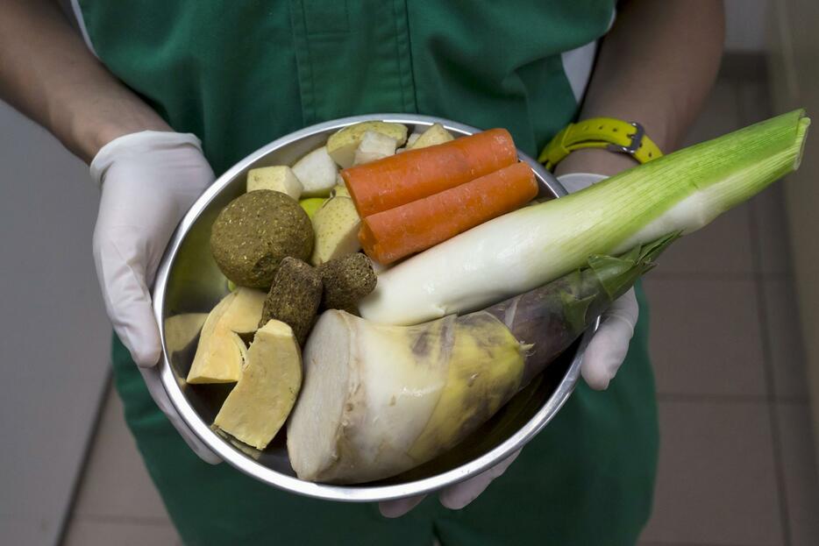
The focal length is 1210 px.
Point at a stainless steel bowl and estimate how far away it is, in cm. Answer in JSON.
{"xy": [210, 286], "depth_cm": 77.5}
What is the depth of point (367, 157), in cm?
76.6
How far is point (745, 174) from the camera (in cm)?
73.8
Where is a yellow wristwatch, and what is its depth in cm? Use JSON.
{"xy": [600, 139], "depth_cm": 83.6}
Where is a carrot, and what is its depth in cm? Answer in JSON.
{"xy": [446, 214], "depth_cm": 76.2}
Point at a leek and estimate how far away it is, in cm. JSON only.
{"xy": [587, 225], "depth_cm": 73.1}
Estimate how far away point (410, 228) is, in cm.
75.2
